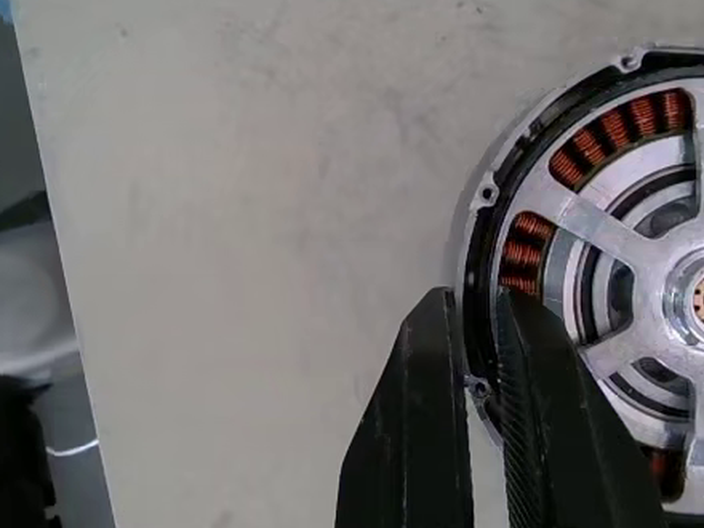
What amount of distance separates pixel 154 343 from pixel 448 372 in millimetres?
133

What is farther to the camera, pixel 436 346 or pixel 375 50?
pixel 375 50

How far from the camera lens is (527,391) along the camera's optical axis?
0.250 feet

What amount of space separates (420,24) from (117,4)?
0.10 metres

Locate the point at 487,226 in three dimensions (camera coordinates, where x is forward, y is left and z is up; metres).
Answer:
(0.108, -0.024, 0.007)

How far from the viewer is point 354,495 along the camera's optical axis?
66 millimetres

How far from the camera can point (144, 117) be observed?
20.0 centimetres

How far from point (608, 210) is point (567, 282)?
0.01 metres

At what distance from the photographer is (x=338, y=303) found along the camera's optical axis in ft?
0.57

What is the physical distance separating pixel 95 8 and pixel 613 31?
0.17m

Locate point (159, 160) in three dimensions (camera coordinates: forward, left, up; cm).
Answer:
(19.7, 5.9, 3.2)

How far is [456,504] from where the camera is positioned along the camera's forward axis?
6.4 centimetres

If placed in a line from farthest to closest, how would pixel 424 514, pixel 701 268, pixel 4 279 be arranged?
pixel 4 279, pixel 701 268, pixel 424 514

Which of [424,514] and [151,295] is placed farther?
[151,295]

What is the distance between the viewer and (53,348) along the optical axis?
36.2 centimetres

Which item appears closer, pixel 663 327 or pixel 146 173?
pixel 663 327

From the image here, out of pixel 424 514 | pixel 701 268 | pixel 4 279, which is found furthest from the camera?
pixel 4 279

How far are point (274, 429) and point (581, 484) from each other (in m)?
0.12

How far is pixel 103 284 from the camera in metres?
0.20

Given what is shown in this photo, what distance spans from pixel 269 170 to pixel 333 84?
0.102 feet

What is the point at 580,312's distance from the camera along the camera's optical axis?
0.10 m

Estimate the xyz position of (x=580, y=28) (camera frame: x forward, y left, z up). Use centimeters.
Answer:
(16.1, -6.1, 6.4)

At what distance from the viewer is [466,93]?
170 mm
